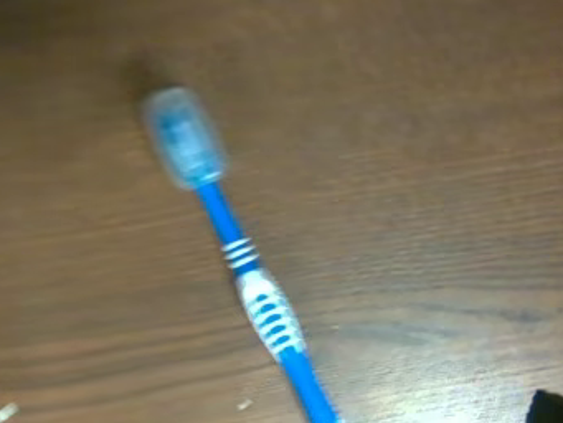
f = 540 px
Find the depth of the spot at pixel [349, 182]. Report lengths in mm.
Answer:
221 mm.
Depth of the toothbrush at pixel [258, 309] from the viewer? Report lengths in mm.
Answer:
202 mm.
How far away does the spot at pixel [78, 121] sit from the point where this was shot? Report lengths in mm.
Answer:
203 mm.
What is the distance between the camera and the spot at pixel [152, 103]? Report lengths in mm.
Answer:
203 mm.
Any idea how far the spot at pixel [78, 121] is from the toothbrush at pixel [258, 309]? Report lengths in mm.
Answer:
101 mm.
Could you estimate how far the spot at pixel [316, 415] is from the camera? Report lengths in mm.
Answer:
211 mm.
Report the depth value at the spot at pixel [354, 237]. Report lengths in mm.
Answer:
222 mm.
